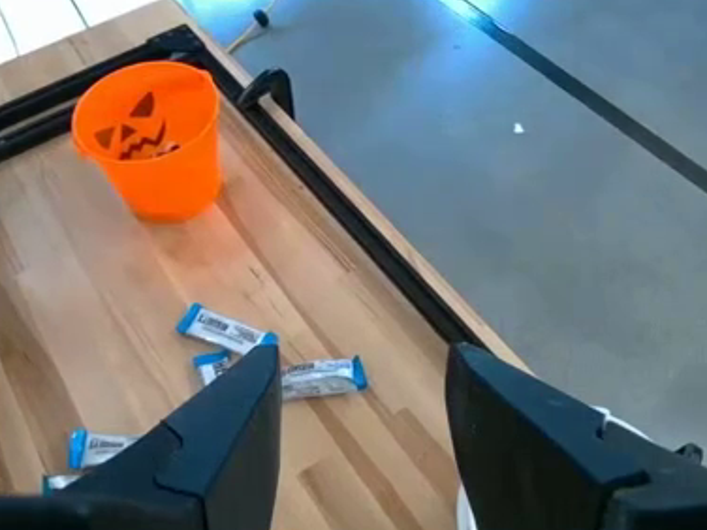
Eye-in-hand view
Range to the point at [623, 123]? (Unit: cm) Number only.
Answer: 198.6
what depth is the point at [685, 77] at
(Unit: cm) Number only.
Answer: 210.7
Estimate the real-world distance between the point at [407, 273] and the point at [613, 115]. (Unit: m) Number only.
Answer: 1.669
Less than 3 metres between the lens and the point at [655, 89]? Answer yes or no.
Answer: Yes.
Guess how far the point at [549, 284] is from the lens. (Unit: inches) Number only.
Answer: 64.9
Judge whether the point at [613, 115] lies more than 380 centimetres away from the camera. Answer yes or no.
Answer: No.
